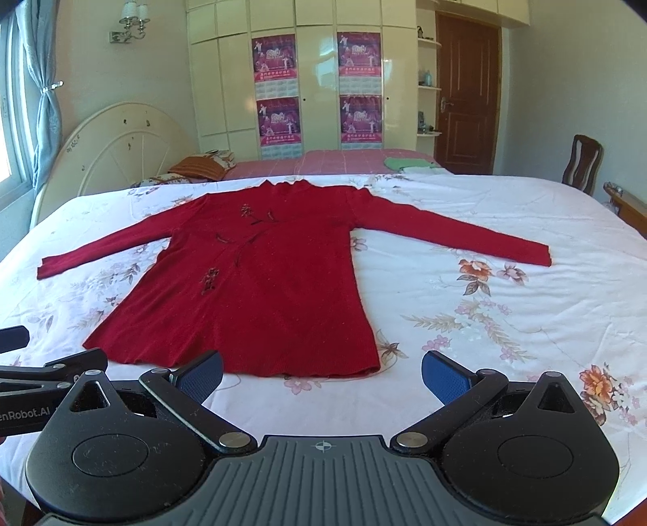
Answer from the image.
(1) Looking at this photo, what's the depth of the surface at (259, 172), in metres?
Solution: 1.886 m
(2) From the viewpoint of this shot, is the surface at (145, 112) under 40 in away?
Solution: No
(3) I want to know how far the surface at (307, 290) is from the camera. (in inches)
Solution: 11.5 in
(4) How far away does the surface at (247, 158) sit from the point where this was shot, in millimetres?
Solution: 2518 mm
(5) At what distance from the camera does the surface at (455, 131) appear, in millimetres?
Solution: 2776 mm
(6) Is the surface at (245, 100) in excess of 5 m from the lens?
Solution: No
